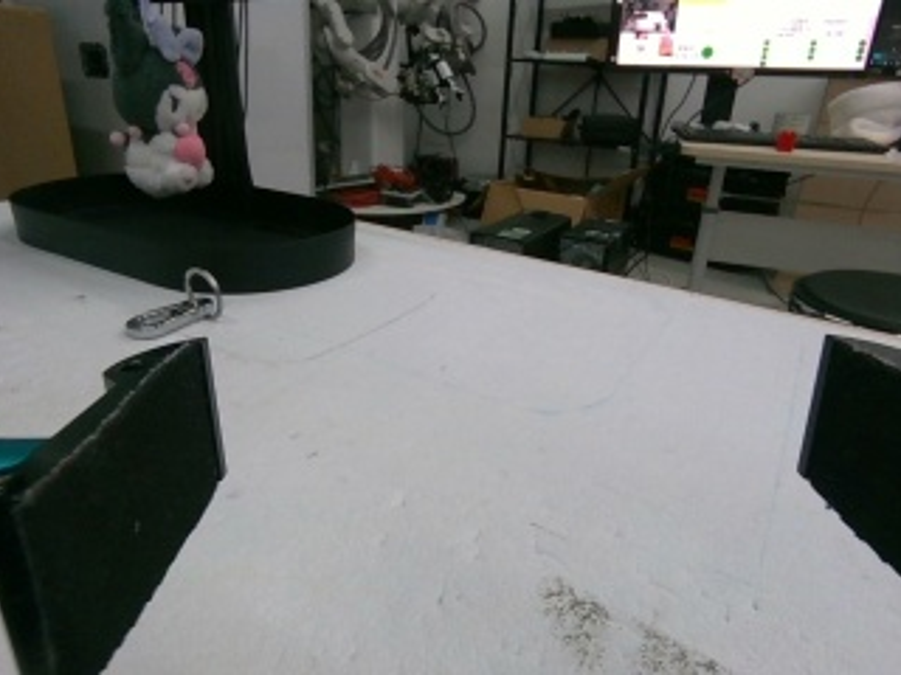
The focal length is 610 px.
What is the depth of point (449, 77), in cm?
292.3
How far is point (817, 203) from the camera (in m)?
2.11
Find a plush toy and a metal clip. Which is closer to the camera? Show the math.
Plush toy: at (161, 99), depth ≈ 44.5 cm
Metal clip: at (164, 319), depth ≈ 32.1 cm
Compare the depths: 32.1 < 44.5
Answer: metal clip
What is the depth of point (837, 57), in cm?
139.9
